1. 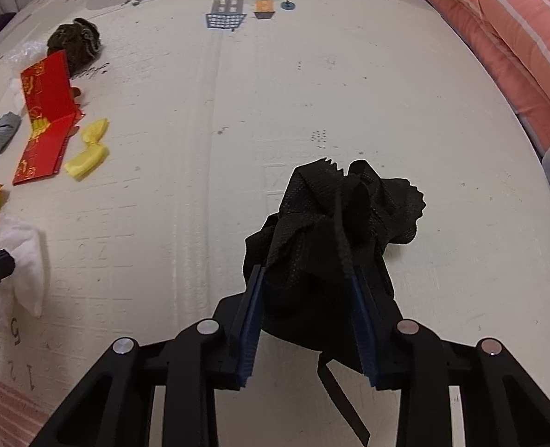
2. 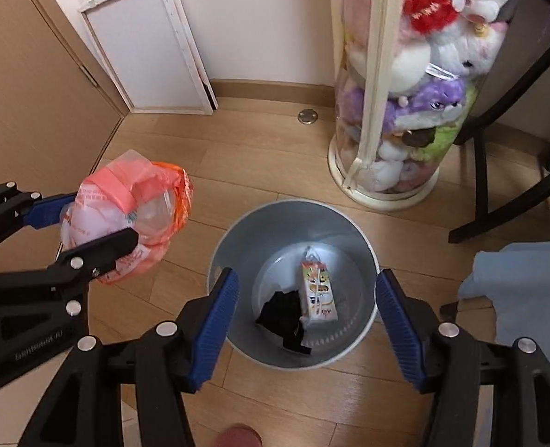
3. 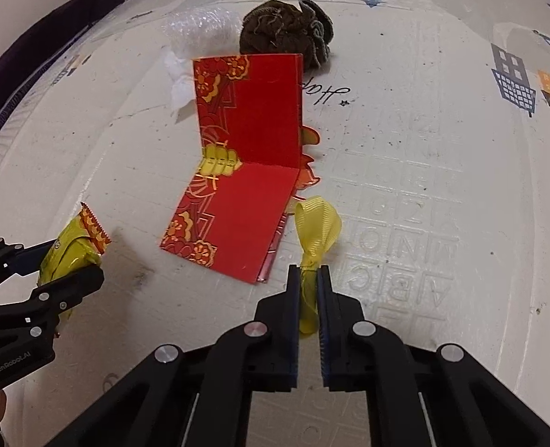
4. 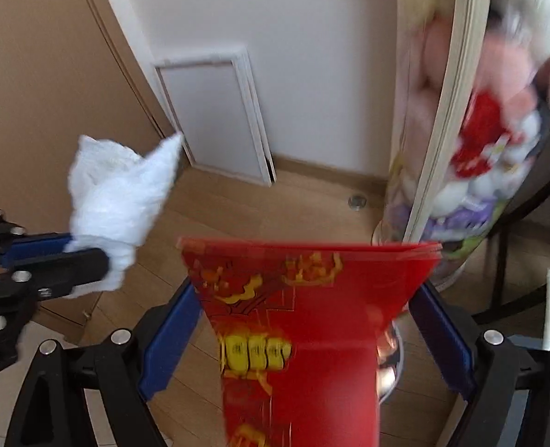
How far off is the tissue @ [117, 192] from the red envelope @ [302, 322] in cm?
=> 10 centimetres.
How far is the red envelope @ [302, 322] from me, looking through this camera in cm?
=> 12 centimetres.
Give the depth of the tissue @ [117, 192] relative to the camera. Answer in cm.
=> 12 centimetres.
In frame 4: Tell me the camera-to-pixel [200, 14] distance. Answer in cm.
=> 60 centimetres.
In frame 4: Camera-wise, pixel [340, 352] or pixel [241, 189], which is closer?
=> Pixel [340, 352].
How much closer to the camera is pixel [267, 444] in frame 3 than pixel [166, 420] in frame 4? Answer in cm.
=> 53 centimetres.
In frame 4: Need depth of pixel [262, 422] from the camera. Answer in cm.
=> 12 centimetres.
